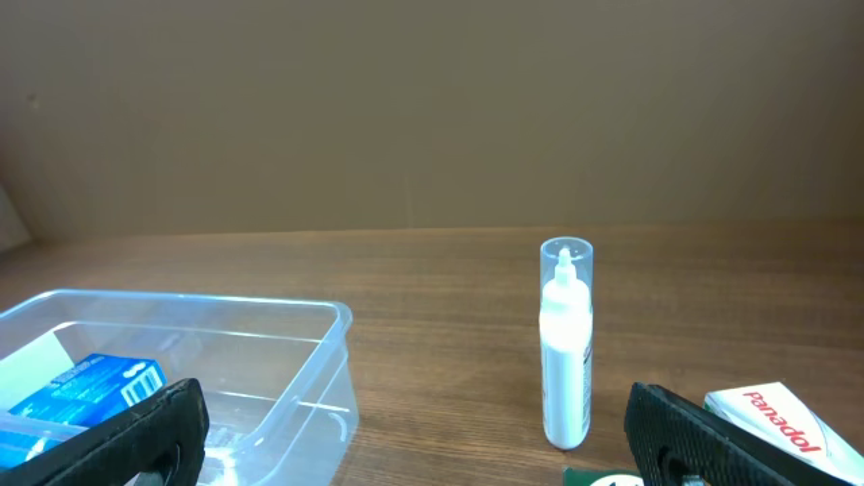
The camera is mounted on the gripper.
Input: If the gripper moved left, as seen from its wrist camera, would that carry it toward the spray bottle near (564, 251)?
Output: No.
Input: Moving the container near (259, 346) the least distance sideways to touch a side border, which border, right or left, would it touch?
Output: Left.
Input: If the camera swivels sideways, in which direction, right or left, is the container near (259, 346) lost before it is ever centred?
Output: Right.
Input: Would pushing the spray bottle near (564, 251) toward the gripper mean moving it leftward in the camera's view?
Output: Yes.
